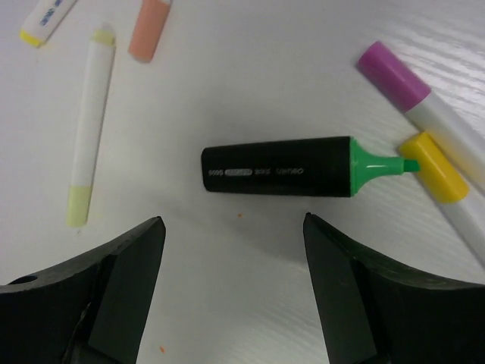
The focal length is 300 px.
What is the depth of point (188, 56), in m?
0.156
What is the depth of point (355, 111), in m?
0.136
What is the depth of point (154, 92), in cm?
16.6
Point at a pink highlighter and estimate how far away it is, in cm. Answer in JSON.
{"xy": [154, 11], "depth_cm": 15.0}
